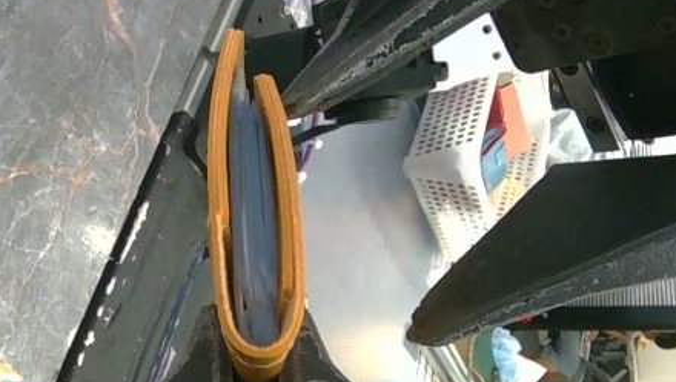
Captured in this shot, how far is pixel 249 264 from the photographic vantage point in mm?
109

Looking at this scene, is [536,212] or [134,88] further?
[134,88]

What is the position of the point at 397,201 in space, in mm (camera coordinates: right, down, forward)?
(69, 14, 822)

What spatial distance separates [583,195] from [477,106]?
0.64m

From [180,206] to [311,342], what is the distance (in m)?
0.34

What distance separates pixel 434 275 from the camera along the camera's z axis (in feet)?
3.01

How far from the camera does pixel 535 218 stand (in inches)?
7.35

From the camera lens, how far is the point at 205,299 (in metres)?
0.45

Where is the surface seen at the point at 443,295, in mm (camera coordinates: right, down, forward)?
(27, 27, 176)

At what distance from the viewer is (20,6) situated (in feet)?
1.09

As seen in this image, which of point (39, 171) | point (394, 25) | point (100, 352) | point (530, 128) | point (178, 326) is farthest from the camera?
point (530, 128)

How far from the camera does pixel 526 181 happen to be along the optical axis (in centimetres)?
99.6

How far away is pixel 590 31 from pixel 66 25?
0.936 feet

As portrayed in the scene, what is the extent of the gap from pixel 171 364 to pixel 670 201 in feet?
1.04

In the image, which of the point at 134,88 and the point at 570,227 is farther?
the point at 134,88

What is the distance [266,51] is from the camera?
48.5 cm

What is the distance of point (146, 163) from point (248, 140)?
0.30m

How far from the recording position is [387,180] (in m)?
0.80

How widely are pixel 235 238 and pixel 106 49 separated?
1.031 ft

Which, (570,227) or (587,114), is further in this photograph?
(587,114)

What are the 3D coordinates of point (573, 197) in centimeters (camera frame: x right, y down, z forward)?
(6.3, 0.2, 18.7)

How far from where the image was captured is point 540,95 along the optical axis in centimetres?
104.9

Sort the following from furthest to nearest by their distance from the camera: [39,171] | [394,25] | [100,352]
1. [100,352]
2. [39,171]
3. [394,25]
